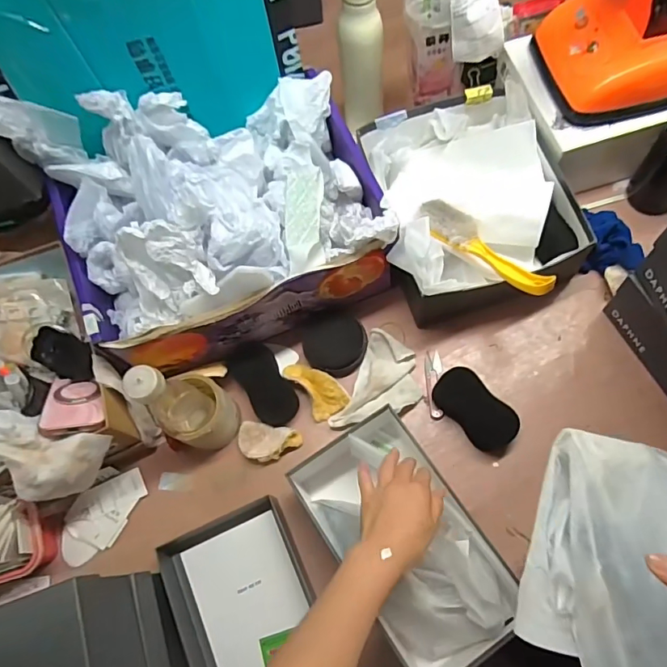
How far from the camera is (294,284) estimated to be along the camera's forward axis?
623mm

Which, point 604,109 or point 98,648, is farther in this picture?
point 604,109

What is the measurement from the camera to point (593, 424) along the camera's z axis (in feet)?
2.021

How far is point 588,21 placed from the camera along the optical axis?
667mm

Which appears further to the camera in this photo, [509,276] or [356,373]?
[356,373]

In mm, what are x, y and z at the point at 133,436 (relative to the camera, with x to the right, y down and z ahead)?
(-262, 143, 639)

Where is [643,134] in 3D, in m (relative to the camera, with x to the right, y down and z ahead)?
(0.481, -0.299, 0.728)

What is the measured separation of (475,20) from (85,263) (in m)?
0.609

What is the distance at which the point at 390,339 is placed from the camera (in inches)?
26.88

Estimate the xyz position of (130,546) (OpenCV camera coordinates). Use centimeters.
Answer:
(-27.4, 29.6, 63.4)

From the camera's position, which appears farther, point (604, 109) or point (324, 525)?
point (604, 109)

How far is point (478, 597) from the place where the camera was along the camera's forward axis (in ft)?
1.464

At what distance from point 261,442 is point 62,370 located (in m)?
0.303

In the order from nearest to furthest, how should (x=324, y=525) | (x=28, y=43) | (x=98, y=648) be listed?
(x=98, y=648)
(x=324, y=525)
(x=28, y=43)

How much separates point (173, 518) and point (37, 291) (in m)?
0.383

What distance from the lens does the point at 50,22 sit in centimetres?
59.2

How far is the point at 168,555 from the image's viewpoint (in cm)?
59.6

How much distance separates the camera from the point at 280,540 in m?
0.601

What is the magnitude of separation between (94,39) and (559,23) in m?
0.595

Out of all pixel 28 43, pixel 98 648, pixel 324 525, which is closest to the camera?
pixel 98 648

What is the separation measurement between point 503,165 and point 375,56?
0.824ft

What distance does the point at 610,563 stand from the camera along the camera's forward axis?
0.319m

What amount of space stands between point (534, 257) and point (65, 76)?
649 mm
